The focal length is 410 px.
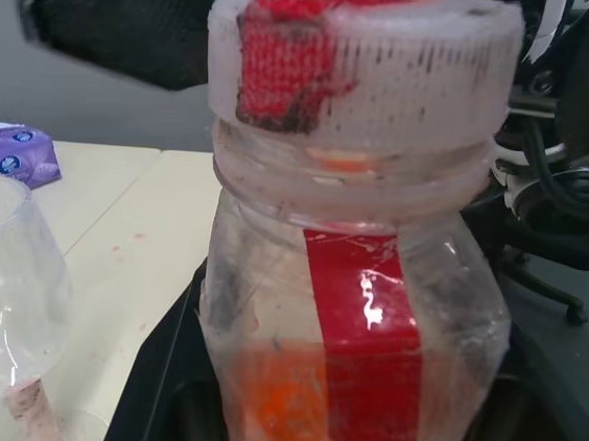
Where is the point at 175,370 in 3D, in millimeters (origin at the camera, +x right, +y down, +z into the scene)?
(-17, 22, 60)

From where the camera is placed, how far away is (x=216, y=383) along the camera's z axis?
6.0 centimetres

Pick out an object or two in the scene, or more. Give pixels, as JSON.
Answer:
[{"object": "wine glass", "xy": [4, 280]}]

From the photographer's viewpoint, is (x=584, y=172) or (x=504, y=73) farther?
(x=584, y=172)

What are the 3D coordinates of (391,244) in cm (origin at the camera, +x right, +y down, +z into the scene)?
(1.4, 0.4, 6.0)

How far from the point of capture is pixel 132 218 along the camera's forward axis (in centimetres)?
48.8

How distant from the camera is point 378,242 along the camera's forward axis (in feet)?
0.197

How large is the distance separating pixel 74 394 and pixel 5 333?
138 mm

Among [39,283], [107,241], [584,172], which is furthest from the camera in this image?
[107,241]

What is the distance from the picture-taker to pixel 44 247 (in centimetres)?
18.2

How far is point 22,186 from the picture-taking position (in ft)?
0.558

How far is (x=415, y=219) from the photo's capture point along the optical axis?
0.060 meters

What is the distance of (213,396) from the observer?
0.061 metres

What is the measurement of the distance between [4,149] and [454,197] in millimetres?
605

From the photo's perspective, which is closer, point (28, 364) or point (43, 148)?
point (28, 364)

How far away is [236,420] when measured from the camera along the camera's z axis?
0.062m

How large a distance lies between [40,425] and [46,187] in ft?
1.354

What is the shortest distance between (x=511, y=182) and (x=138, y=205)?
1.357 ft
